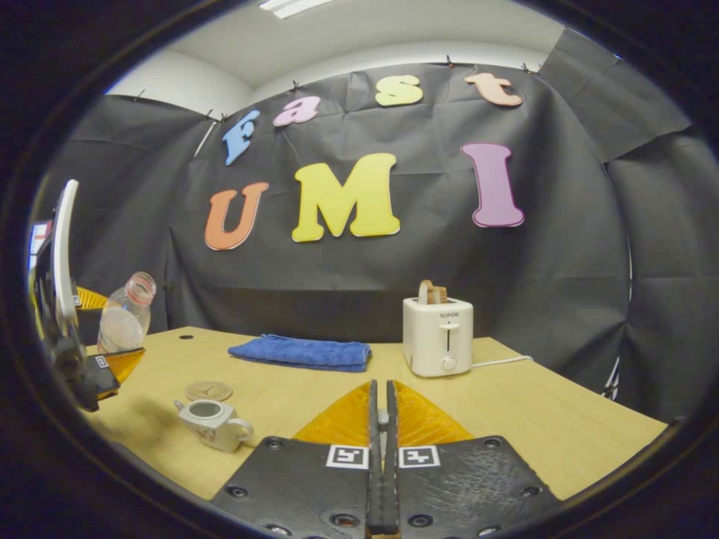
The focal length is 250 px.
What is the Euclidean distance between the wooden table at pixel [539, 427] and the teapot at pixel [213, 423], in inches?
15.6

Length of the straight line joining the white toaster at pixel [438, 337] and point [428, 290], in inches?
5.8

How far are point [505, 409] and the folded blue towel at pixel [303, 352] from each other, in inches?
18.5

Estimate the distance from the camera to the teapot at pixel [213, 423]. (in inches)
6.7

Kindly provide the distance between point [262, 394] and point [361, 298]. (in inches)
17.4

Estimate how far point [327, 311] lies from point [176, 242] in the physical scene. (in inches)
32.2

